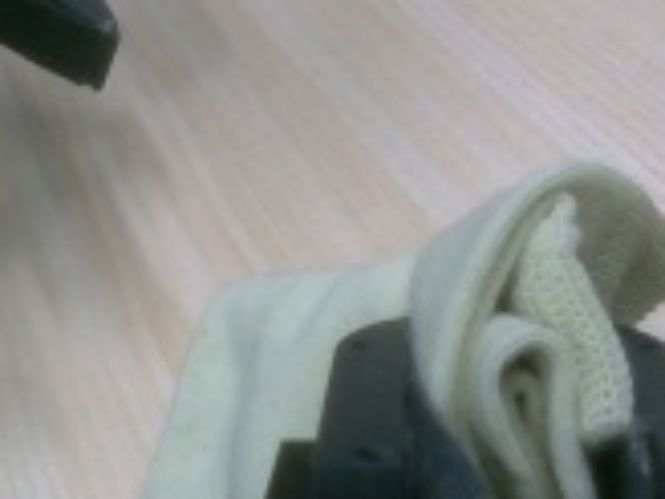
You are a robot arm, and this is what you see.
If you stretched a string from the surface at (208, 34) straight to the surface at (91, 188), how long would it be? The surface at (91, 188) lies at a distance from the surface at (208, 34) of about 5.2cm.
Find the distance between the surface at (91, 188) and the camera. Along the camera's viewing axis, the surface at (91, 188) is 22.9cm out.
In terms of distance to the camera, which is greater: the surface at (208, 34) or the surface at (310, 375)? Seen from the camera, of the surface at (208, 34) and the surface at (310, 375) the further one is the surface at (208, 34).
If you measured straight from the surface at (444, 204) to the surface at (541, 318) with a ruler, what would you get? The distance of the surface at (444, 204) from the surface at (541, 318) is about 9.2cm.
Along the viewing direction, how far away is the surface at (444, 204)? The z-distance from the camera to the surface at (444, 204) is 18.0cm.
